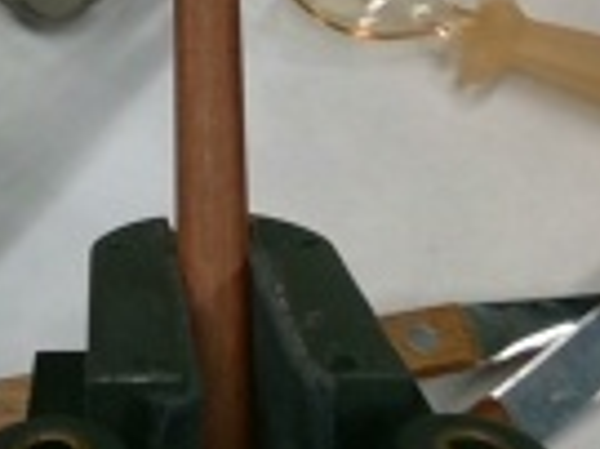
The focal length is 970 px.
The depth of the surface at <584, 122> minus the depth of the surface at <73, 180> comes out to 0.034 meters.
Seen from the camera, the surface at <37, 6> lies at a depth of 0.214 meters.
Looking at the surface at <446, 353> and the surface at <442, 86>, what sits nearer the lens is the surface at <446, 353>.
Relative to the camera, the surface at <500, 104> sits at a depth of 0.237 meters.
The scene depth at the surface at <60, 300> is 0.193 meters.
